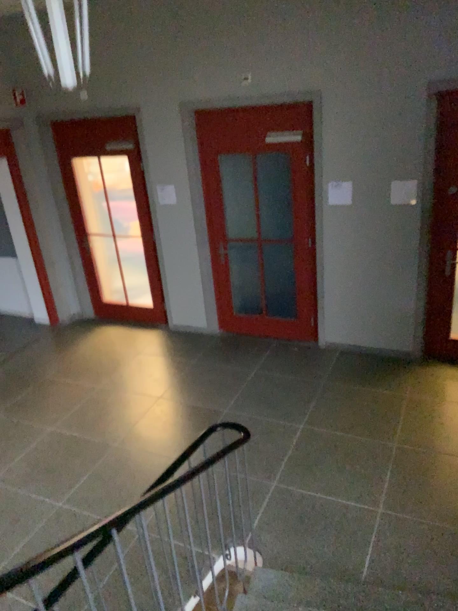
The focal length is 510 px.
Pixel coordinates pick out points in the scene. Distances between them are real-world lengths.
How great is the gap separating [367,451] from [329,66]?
310 centimetres

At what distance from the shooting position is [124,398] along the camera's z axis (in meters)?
4.79

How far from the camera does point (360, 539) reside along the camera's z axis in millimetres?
3111

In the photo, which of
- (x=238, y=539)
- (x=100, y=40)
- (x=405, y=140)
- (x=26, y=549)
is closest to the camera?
(x=238, y=539)

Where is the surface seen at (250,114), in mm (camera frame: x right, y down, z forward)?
(209, -1707, 4734)

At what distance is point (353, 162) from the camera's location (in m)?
4.47

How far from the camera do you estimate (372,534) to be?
3137 mm

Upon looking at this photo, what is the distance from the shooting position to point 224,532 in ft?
9.78

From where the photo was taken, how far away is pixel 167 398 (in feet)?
15.5

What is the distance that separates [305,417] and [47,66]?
123 inches

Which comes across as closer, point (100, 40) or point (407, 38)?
point (407, 38)

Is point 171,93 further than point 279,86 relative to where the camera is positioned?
Yes

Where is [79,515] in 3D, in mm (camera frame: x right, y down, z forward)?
(-1020, 1480, 3490)

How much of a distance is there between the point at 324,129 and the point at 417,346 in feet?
7.18

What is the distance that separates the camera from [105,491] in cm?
368

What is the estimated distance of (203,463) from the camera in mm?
2189

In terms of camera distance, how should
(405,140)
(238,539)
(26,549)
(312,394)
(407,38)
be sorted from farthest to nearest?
(312,394), (405,140), (407,38), (26,549), (238,539)

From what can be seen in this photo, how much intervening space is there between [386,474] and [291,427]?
0.84m

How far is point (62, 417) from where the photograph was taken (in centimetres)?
456

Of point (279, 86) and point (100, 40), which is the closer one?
point (279, 86)

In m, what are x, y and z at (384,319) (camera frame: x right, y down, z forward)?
(1.50, 0.20, 4.91)

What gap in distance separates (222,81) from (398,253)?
2.24 meters

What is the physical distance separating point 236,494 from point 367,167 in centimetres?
292
